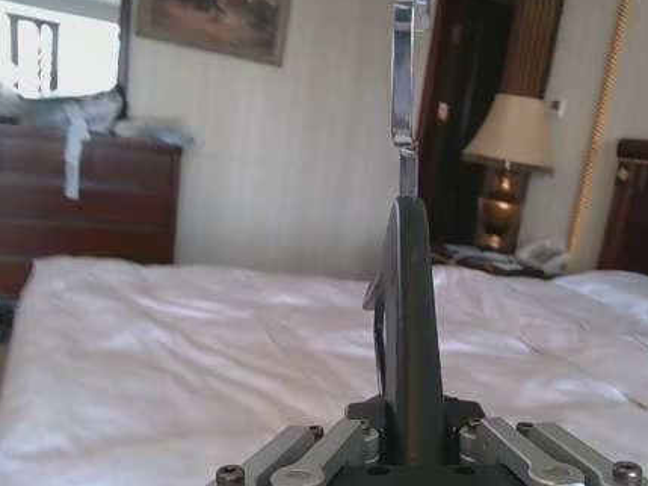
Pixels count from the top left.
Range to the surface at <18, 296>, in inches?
112.1 inches

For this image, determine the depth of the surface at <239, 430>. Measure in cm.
79.2 centimetres

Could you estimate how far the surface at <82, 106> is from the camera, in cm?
285.0 centimetres

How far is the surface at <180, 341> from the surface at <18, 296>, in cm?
206.8 centimetres

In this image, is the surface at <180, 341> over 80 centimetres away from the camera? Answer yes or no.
yes

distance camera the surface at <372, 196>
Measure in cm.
400.7 centimetres

